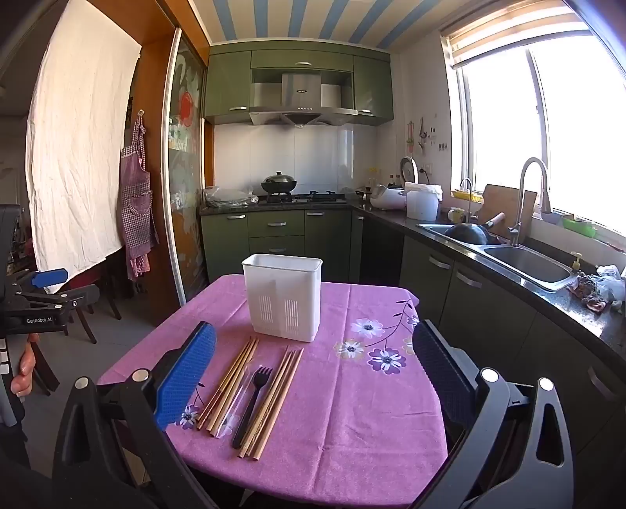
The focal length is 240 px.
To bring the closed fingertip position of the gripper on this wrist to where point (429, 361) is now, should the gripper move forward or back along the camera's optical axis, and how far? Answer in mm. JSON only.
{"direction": "back", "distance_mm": 41}

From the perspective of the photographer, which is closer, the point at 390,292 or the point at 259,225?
the point at 390,292

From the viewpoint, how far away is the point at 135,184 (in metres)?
1.122

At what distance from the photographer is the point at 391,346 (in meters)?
0.441

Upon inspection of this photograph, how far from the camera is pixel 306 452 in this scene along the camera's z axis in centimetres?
23.6

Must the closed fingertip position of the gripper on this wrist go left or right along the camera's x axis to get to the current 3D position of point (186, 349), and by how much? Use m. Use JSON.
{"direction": "left", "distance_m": 0.051}

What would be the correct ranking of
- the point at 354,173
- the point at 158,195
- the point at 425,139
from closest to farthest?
the point at 158,195, the point at 425,139, the point at 354,173

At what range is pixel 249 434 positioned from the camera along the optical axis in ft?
0.837

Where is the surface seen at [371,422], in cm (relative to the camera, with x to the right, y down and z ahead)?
(8.6, 23.4, 27.8)

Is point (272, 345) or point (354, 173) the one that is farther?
point (354, 173)

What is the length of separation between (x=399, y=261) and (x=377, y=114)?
5.013 feet

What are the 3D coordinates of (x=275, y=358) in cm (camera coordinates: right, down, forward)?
(-6.5, 18.6, 41.7)

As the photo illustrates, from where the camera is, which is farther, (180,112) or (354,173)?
(354,173)

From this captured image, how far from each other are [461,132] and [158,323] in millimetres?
2681

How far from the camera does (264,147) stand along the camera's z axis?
2.234 meters

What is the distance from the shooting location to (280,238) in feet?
6.602

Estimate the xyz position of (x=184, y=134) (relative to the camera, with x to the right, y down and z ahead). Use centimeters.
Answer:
(-93.7, -91.8, 143.8)

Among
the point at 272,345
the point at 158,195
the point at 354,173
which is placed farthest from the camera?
the point at 354,173

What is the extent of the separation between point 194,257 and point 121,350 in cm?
95.4

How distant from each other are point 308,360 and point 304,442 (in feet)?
0.567

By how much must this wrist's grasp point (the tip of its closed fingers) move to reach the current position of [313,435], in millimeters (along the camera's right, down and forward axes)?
(2, 203, 134)

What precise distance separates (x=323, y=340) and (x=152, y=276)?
4.810 feet

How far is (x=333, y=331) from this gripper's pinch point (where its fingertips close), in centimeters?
39.1

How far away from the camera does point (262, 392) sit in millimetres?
337

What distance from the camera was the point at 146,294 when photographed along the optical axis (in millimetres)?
2029

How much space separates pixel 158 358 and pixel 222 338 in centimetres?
14.8

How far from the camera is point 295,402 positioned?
320 mm
